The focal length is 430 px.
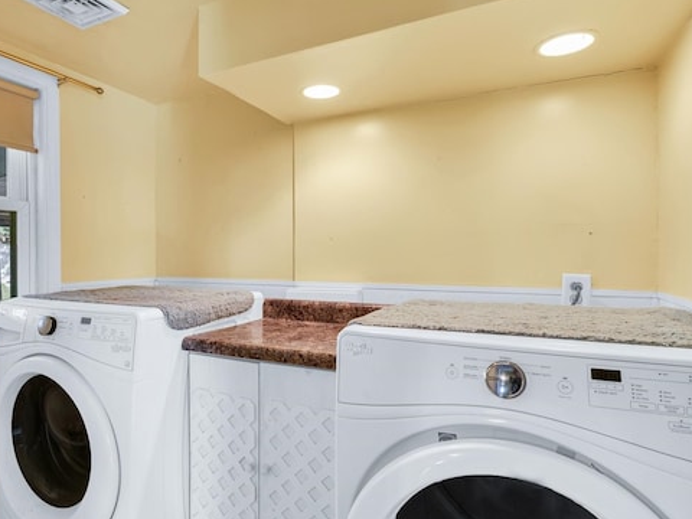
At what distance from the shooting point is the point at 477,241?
174cm

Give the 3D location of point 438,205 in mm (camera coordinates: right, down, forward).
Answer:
(371, -222, 1791)

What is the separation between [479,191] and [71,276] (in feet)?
6.03

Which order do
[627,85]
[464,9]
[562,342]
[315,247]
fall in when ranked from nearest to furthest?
[562,342], [464,9], [627,85], [315,247]

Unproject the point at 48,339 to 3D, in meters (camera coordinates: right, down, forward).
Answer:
(-0.92, 0.25, 1.24)

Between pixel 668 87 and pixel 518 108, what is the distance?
434 mm

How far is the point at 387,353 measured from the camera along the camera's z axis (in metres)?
0.89

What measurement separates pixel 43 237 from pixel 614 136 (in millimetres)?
2280

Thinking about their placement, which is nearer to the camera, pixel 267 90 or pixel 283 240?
pixel 267 90

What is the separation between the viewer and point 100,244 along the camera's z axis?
2.03 m

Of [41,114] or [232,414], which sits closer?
[232,414]

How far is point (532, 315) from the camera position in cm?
115

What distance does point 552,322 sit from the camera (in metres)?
1.03

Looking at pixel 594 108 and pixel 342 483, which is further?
pixel 594 108

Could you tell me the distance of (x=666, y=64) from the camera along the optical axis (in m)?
1.46

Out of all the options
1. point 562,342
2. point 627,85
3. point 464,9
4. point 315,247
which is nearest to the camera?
point 562,342

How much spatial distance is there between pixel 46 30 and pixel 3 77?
276mm

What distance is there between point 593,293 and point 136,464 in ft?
5.22

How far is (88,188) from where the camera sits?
1.96 metres

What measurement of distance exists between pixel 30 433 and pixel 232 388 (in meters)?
0.76

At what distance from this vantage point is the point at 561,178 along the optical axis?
64.7 inches

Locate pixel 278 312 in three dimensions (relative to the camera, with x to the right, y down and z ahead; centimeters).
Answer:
(-30, 23, 184)

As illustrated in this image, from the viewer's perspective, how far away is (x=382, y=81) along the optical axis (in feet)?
5.25
